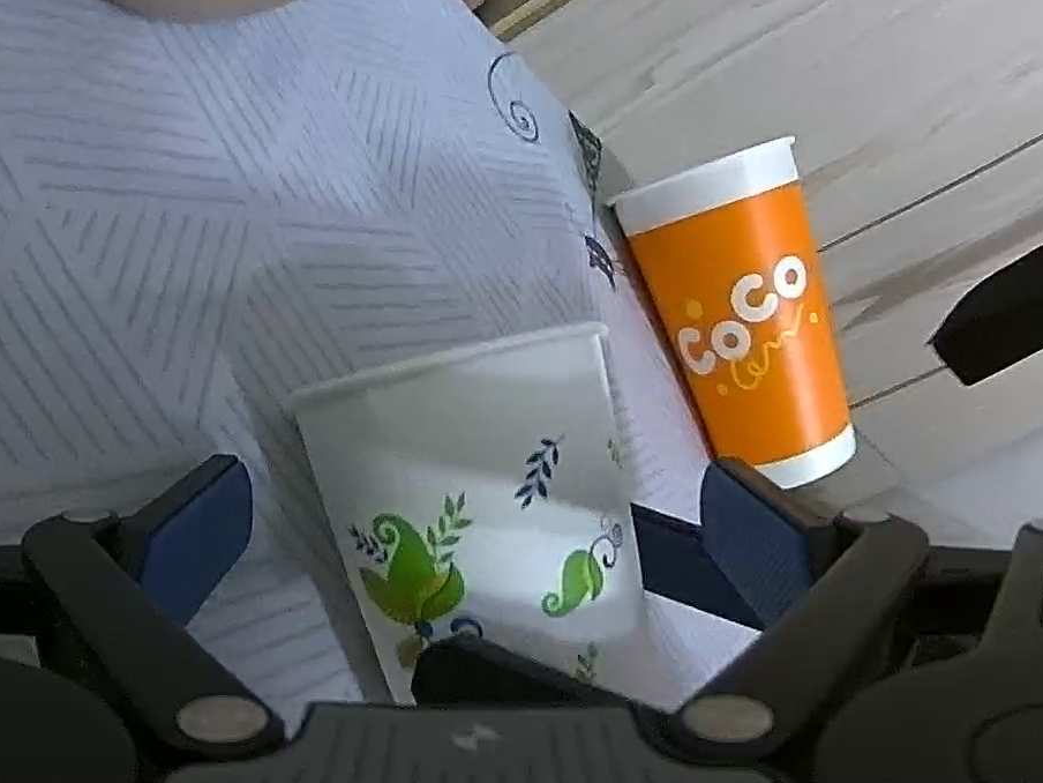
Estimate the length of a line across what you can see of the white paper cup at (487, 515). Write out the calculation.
Actual size: about 5.3 cm
Edge pixels: (338, 545), (628, 487)
Size in pixels = sqrt((628 - 338)^2 + (545 - 487)^2) = 296 px
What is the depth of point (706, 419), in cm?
35.8
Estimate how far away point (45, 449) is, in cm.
13.4
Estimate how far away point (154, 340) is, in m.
0.164
